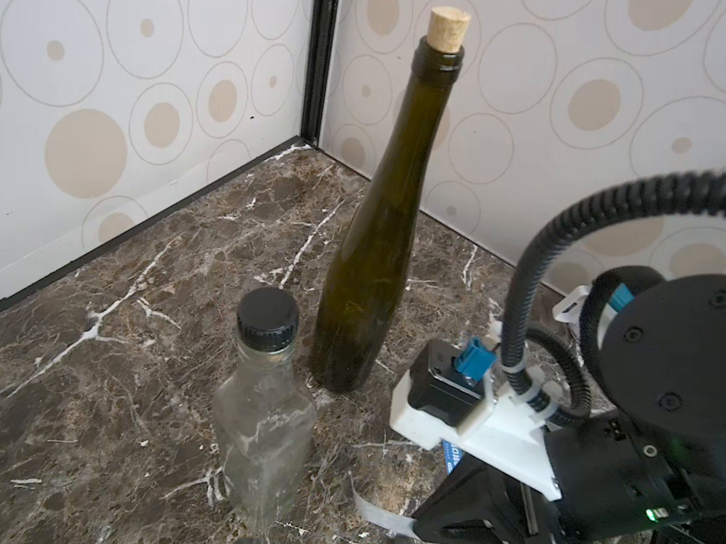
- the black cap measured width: 0.027 meters
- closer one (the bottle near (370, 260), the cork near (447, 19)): the cork
